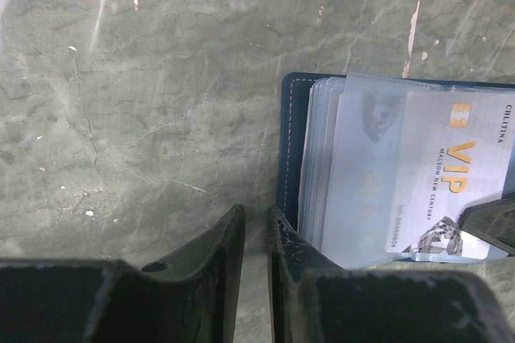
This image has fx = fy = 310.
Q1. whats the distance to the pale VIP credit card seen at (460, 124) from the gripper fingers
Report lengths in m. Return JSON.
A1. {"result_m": 0.11}

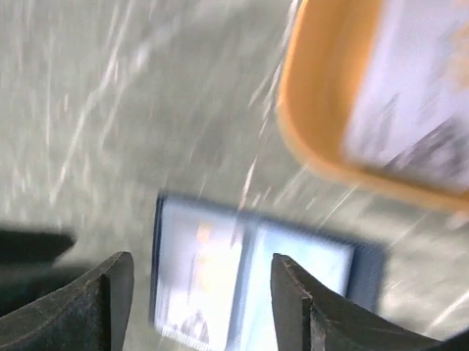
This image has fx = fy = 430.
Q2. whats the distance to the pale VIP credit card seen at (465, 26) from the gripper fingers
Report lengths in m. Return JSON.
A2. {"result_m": 0.14}

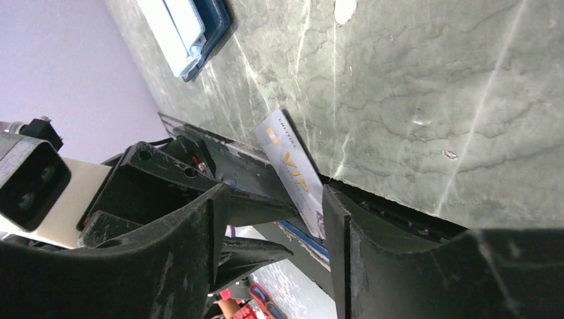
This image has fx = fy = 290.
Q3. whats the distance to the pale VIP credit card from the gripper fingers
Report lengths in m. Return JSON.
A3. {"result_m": 0.04}

